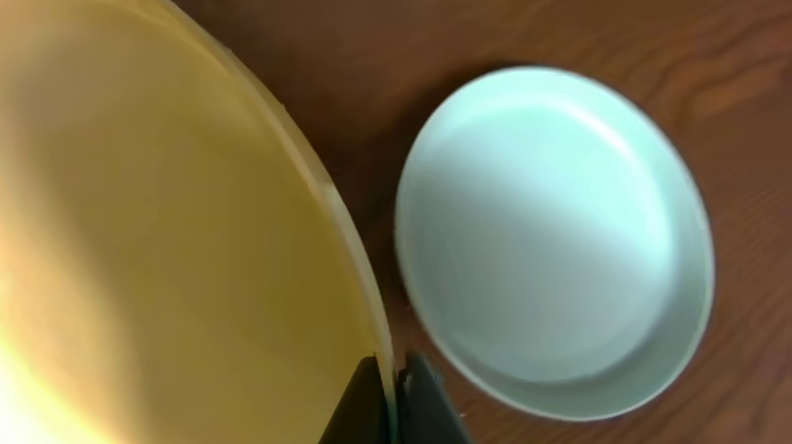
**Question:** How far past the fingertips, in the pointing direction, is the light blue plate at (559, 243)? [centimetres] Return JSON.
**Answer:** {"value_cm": 18.4}

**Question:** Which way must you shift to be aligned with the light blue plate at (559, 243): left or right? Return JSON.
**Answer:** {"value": "right"}

